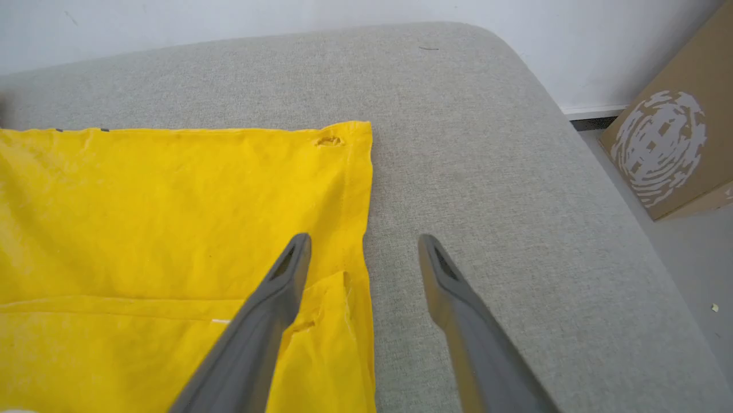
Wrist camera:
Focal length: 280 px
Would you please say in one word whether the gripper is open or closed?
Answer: Open
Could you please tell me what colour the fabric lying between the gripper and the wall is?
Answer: The fabric is yellow.
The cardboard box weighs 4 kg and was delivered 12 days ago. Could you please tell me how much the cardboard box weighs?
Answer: The cardboard box weighs 4 kg.
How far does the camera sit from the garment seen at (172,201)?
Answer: 185 mm.
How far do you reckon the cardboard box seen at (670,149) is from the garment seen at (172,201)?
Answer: 811 mm.
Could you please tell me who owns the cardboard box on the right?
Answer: I'm sorry, but I can't tell who owns the cardboard box from this photo.
